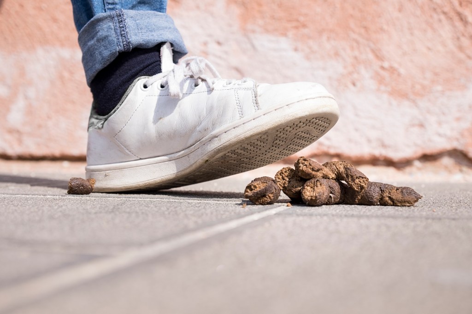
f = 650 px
The real width of the small poop piece at (382, 195) is roughly 2.1 centimetres.
The physical length of the shoe sole at (225, 151) comes to roughly 26.1 centimetres.
A ruler laid along the small poop piece at (382, 195) would read about 7.3 centimetres.
The estimated length of the white sneaker at (201, 128) is 26.8 centimetres.
